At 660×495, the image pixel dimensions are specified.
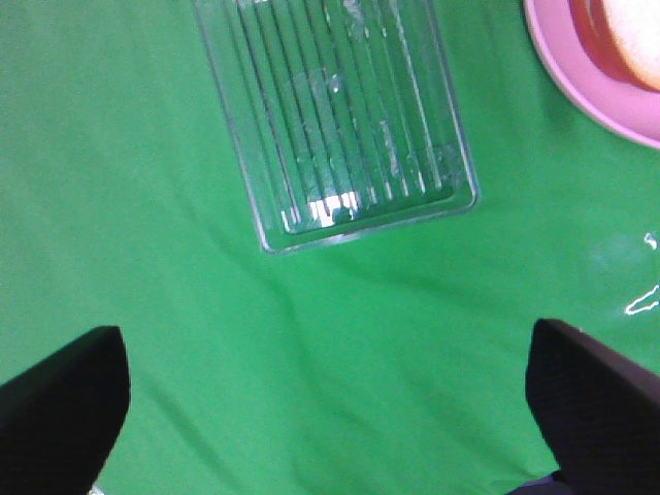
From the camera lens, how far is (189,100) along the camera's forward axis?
1.160ft

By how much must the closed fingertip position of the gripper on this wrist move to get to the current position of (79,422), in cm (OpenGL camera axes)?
(-4.8, -0.6, 2.2)

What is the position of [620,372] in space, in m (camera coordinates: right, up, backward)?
(0.052, -0.026, -0.092)

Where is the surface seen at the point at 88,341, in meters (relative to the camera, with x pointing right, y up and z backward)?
(-0.050, -0.024, -0.106)

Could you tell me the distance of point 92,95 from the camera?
1.188 feet

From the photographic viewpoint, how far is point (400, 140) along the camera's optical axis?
33.8cm

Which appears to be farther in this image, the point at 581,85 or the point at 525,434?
the point at 525,434

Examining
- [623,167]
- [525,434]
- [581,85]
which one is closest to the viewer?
[581,85]

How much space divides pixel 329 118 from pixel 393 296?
0.423 ft

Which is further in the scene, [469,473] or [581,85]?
[469,473]

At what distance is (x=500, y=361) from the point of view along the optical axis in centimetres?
34.3

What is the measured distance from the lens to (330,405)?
0.362 metres

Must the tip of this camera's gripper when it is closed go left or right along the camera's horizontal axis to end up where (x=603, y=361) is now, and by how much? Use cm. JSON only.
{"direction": "right", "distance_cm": 5.1}

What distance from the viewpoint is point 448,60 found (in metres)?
0.329

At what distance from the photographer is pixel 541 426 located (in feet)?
0.380

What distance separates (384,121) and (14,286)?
299mm

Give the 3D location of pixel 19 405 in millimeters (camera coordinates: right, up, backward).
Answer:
(-50, -29, -82)

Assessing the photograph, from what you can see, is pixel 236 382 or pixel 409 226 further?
pixel 236 382

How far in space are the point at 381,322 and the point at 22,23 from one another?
1.080 ft

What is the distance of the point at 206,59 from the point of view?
1.146ft

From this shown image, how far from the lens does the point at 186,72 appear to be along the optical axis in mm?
352

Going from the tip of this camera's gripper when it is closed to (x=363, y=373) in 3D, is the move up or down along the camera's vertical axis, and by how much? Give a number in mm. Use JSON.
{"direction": "down", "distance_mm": 72}

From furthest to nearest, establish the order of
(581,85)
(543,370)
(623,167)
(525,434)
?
(525,434)
(623,167)
(581,85)
(543,370)

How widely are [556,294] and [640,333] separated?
58 mm

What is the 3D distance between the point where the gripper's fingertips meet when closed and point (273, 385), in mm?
262

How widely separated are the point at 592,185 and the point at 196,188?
0.263 m

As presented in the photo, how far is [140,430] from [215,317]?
10.6 cm
